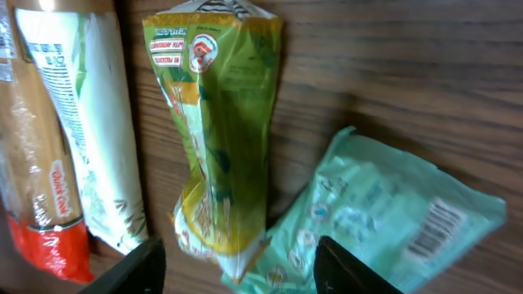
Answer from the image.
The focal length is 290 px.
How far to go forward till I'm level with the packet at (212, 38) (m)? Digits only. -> 0.040
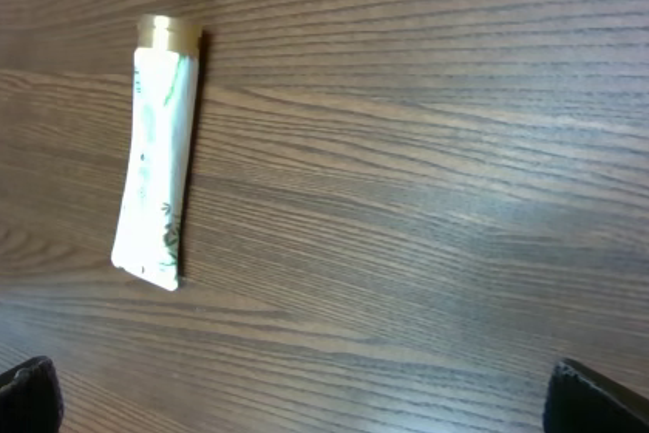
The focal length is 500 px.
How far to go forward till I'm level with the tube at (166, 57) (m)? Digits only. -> 0.313
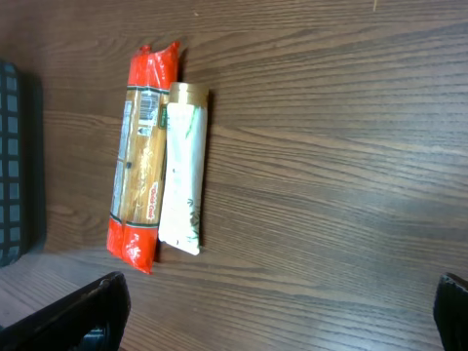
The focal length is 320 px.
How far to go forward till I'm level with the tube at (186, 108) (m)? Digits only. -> 0.305
